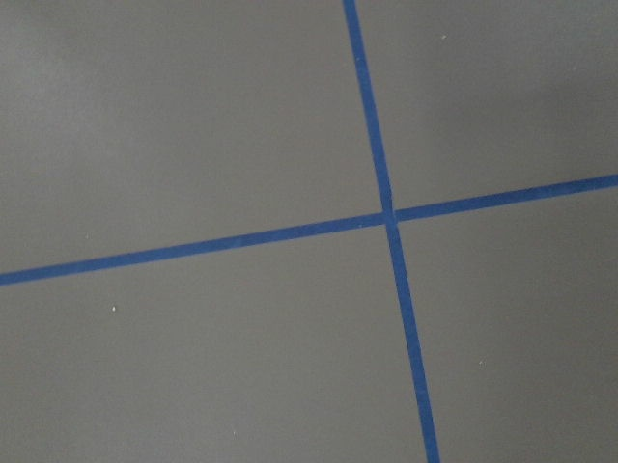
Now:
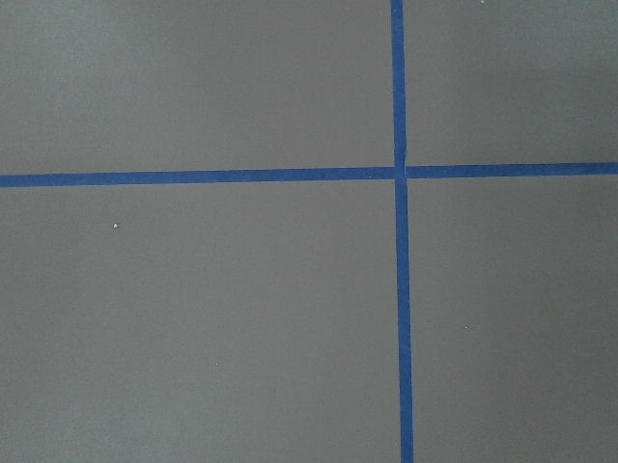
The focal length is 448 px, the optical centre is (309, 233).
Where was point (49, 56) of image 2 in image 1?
[42, 89]
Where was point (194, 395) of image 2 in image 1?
[228, 422]
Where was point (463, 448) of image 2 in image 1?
[511, 448]
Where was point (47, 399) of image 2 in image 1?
[78, 442]
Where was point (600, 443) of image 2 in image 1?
out of view
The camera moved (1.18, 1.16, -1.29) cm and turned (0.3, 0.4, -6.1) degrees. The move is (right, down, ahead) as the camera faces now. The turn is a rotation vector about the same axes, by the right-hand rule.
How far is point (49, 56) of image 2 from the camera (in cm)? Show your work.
Match in image 1: (42, 89)
Lens distortion: small
With the camera's turn undone = (42, 89) rotated by (-0.3, -0.4, 6.1) degrees = (55, 63)
Disparity in y = 63 − 56 = 7 px, too small to triangulate
Depth by eye ≈ 37.7 cm
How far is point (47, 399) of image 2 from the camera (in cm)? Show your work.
Match in image 1: (78, 442)
Lens distortion: small
With the camera's turn undone = (78, 442) rotated by (-0.3, -0.4, 6.1) degrees = (52, 420)
Disparity in y = 420 − 399 = 21 px
Pixels from centre = 420 − 233 = 187 px
Depth = (focal length × move down − pixels from centre × move ahead) ÷ disparity = (448 × 1.16 − 187 × (-1.29)) ÷ 21 = (519.68 − (-241.23)) ÷ 21 = 760.91 ÷ 21 = 36.2 cm
